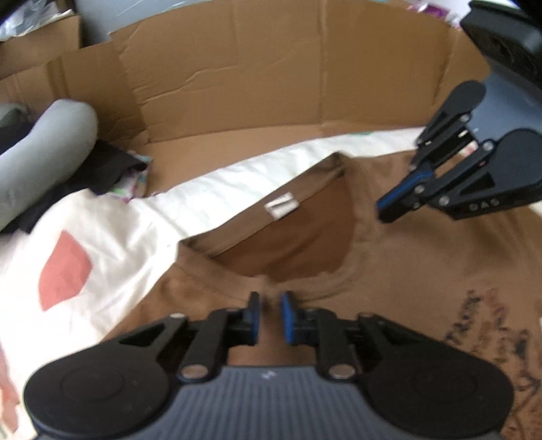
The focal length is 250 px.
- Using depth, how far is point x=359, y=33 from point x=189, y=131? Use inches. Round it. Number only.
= 12
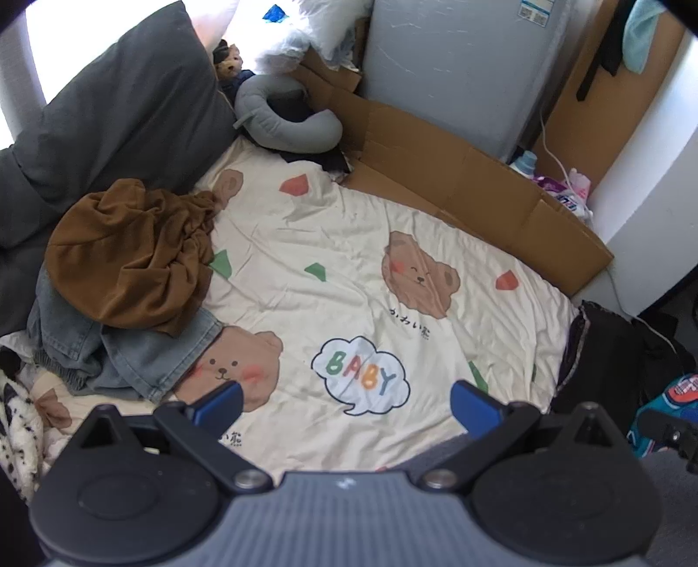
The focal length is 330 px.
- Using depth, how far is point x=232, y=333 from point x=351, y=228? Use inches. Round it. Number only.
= 14
